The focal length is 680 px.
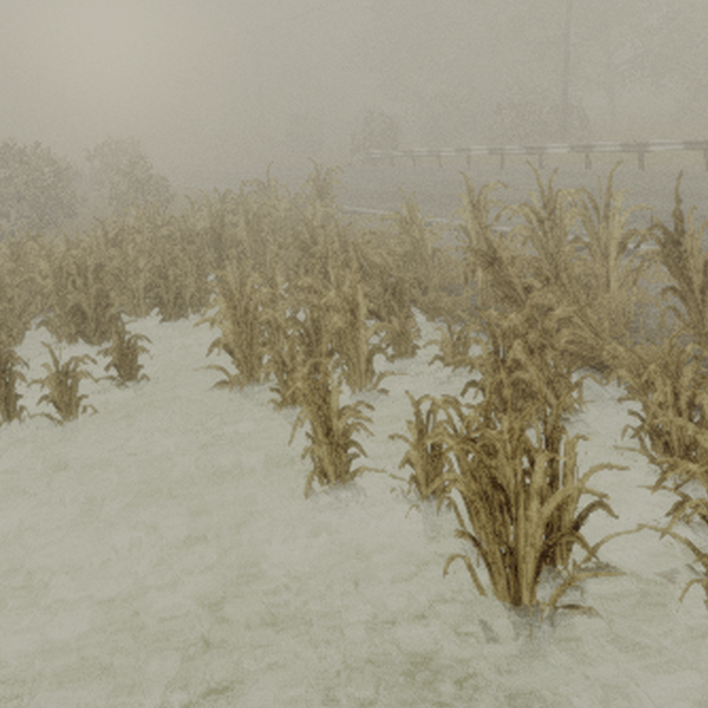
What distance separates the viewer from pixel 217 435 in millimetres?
8570

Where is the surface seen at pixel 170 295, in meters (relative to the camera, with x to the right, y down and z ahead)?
(-3.24, -1.04, 11.51)

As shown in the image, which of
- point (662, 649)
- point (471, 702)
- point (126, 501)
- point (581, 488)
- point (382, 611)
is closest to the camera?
point (581, 488)

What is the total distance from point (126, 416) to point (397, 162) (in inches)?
1133

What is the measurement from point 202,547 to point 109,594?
91 cm

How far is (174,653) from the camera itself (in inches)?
205

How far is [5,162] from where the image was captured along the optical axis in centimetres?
2173

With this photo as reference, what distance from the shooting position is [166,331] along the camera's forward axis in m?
12.1

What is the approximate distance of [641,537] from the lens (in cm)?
619

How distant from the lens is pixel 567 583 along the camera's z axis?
4560 mm

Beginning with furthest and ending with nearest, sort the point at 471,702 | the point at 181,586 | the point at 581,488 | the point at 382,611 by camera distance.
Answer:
1. the point at 181,586
2. the point at 382,611
3. the point at 471,702
4. the point at 581,488

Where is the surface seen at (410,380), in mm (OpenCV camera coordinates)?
(652, 281, 9041)

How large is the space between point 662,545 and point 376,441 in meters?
3.00

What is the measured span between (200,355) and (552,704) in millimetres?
7686

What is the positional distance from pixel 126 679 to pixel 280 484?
2.68 metres

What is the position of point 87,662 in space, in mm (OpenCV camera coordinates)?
(-2011, 2265, 5151)

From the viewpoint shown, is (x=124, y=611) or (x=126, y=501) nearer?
(x=124, y=611)

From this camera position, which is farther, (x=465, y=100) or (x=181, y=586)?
(x=465, y=100)

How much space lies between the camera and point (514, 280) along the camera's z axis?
8174 millimetres

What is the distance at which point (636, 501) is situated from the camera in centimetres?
664

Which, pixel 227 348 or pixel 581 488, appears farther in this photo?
pixel 227 348
